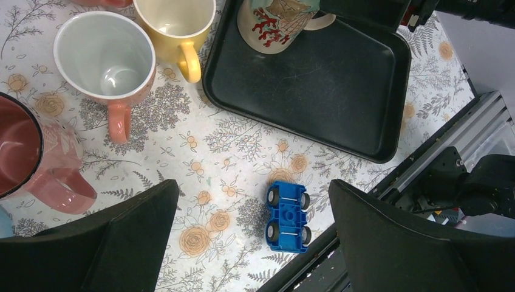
1. With pixel x growing to the right, is the x of the coral-print mug near (272, 19) minus the x of the pink mug near (42, 149) positive or negative?
Positive
2. Should the operator aim the camera further right or left to frame the pink mug near (42, 149) in the middle?
Left
3. To make 'the coral-print mug near (272, 19) is ___ the camera than the pink mug near (42, 149)' true, which would you put in the blank, farther from or closer to?
Farther from
4. With +z pointing forward from the camera, does the pink mug near (42, 149) have the greater z coordinate compared with the coral-print mug near (272, 19)?
No
